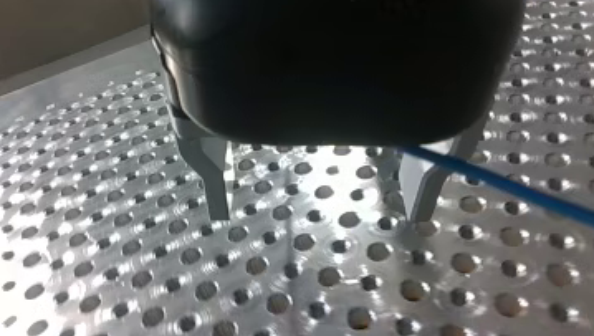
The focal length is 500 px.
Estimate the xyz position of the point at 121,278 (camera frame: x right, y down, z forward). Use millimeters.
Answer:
(-68, 43, 191)

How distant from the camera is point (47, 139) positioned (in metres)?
0.287

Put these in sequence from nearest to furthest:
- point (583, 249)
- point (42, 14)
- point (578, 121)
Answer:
point (583, 249)
point (578, 121)
point (42, 14)

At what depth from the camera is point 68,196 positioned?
241 mm

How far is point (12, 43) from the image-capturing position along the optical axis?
212.4 cm

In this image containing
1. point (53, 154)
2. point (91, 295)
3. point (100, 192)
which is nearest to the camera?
point (91, 295)

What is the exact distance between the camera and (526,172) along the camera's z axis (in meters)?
0.194

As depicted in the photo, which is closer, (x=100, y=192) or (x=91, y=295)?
(x=91, y=295)

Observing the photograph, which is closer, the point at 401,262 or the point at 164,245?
the point at 401,262

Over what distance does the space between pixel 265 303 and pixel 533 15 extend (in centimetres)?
22.9

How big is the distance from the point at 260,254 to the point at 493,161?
3.91 inches

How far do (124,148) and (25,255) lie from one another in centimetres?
7.5

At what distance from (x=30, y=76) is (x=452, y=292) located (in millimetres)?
2352

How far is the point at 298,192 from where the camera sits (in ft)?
0.692

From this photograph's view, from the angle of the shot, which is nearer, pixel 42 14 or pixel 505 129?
pixel 505 129

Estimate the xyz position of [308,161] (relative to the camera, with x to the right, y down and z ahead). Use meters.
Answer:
(0.005, -0.003, 0.226)

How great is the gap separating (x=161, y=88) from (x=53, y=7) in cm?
214.4

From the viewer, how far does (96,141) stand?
275mm

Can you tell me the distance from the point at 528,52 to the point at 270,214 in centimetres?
16.1

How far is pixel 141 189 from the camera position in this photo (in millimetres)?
233

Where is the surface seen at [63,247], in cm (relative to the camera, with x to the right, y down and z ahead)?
(-10.0, 3.4, 21.2)

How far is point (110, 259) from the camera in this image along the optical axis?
20.1 cm

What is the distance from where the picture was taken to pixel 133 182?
0.783 ft
